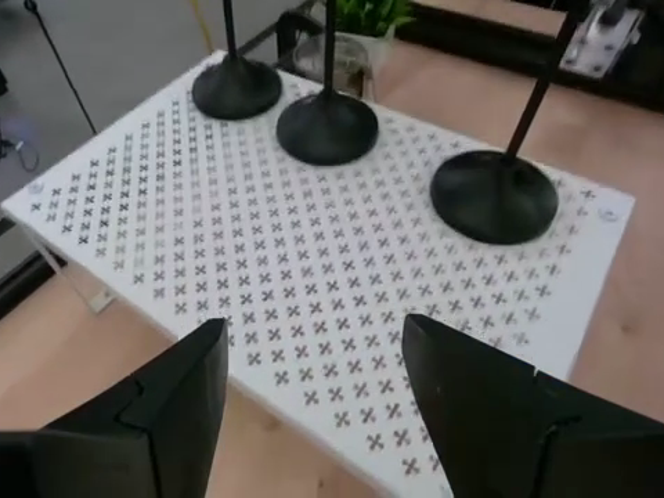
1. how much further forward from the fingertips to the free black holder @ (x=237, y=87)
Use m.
about 0.246 m
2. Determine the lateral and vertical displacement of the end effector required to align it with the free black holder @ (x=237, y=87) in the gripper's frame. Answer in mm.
35 mm to the left, 57 mm up
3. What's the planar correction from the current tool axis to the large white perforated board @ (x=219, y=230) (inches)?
1.6 in to the left, 0.8 in down
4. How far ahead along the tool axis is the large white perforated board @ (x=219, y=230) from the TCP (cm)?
about 15.4 cm
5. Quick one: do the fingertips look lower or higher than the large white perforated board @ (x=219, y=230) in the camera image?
lower
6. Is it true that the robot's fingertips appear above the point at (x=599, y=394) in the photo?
yes
